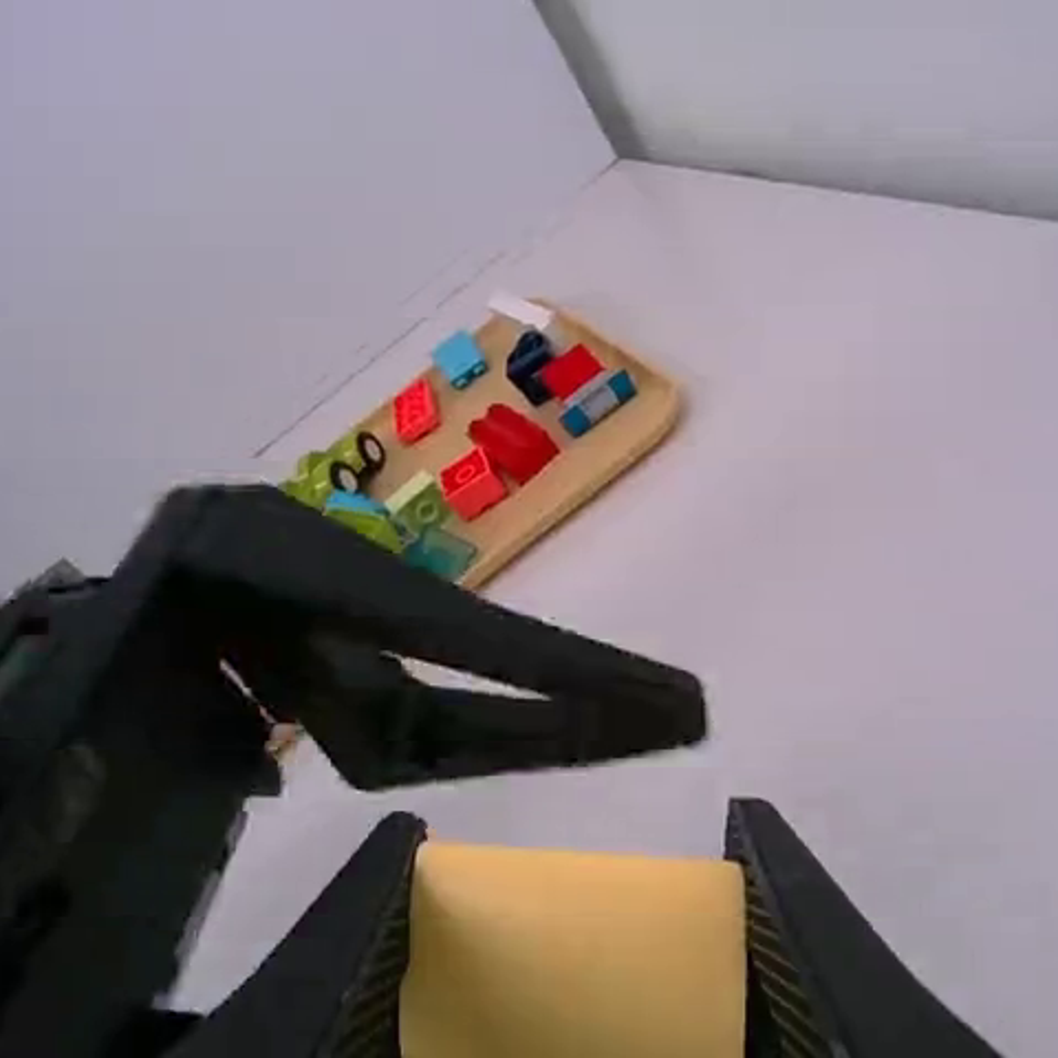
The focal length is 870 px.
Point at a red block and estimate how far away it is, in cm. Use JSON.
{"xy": [472, 486], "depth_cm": 50.1}
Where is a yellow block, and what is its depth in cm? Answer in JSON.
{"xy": [545, 953], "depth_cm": 8.0}
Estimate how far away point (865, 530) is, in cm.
36.0
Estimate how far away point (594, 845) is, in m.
0.325
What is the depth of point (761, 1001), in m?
0.080
